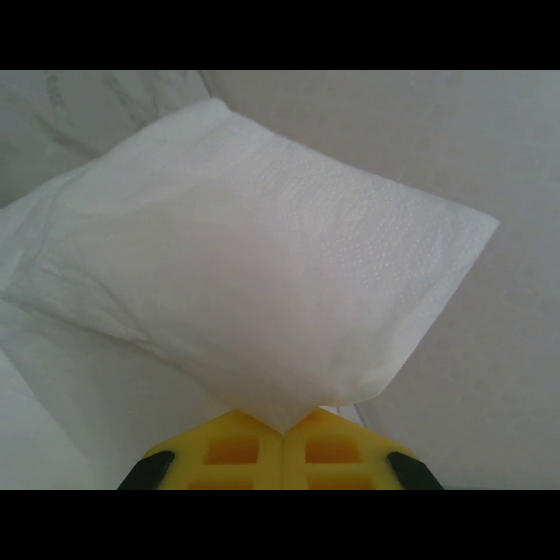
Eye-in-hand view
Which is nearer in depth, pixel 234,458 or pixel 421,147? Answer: pixel 234,458
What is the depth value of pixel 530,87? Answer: 47.0 cm
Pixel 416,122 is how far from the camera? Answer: 55.8 cm
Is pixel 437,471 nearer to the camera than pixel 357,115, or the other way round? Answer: pixel 357,115
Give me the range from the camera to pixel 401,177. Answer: 59.9 cm
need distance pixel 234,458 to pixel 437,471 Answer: 86.5 cm
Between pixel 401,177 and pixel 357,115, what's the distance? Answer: 13.3 cm
